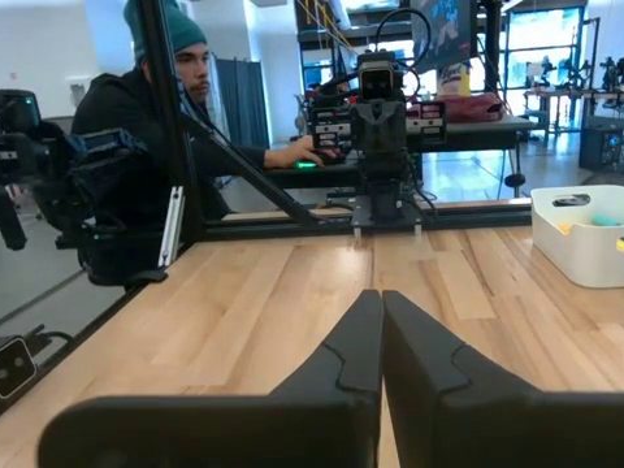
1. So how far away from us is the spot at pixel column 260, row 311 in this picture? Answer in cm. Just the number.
52.2
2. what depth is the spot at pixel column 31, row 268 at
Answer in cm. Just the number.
327.3
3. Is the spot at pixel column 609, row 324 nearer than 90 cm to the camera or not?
Yep.
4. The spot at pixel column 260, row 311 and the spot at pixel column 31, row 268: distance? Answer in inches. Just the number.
134.4
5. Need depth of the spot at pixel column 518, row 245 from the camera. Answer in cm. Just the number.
63.0
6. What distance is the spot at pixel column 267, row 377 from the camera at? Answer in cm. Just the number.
39.8
